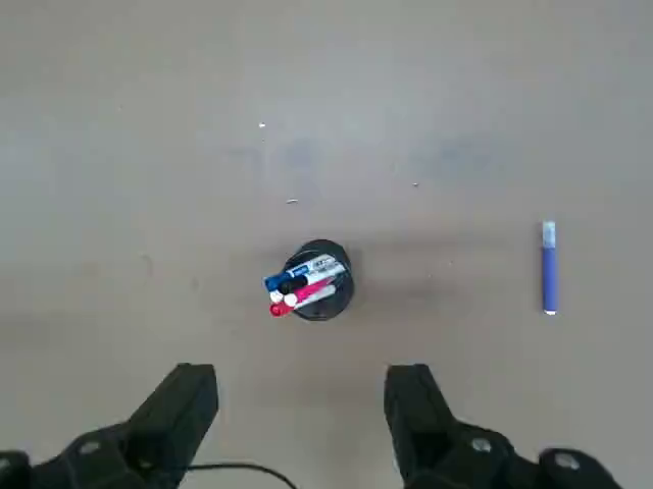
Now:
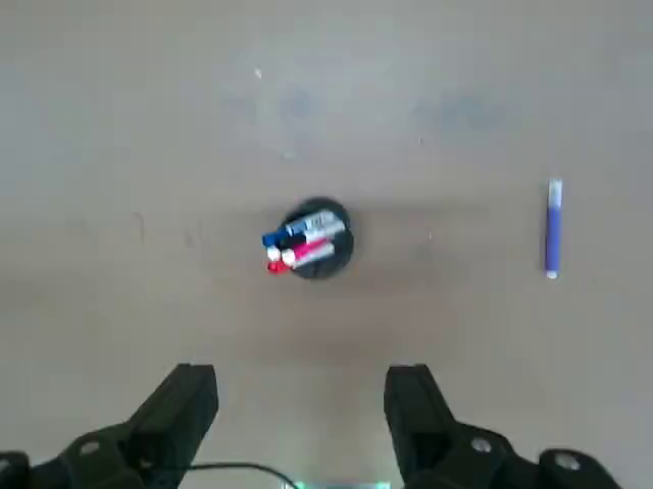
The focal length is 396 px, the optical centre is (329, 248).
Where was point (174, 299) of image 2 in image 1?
[180, 339]
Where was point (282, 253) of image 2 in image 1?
[284, 295]
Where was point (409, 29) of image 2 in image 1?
[403, 83]
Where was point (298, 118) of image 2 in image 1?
[300, 165]
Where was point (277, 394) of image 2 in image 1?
[280, 436]
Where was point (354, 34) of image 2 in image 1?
[352, 88]
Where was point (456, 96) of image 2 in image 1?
[449, 143]
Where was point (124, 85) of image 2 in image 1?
[138, 137]
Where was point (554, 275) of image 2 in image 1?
[552, 312]
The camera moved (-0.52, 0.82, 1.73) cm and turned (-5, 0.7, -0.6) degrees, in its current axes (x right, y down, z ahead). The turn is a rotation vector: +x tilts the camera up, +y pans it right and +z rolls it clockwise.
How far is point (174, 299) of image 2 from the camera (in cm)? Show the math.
In image 1: (180, 339)
Lens distortion: small
With the camera's turn undone = (180, 339) rotated by (5, -0.7, 0.6) degrees = (176, 302)
Shift in y = 302 - 299 = 3 px, too small to triangulate
Estimated depth ≈ 59.1 cm
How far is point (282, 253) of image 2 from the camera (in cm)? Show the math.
In image 1: (284, 295)
Lens distortion: small
With the camera's turn undone = (284, 295) rotated by (5, -0.7, 0.6) degrees = (279, 260)
Shift in y = 260 - 253 = 7 px, too small to triangulate
Estimated depth ≈ 42.6 cm
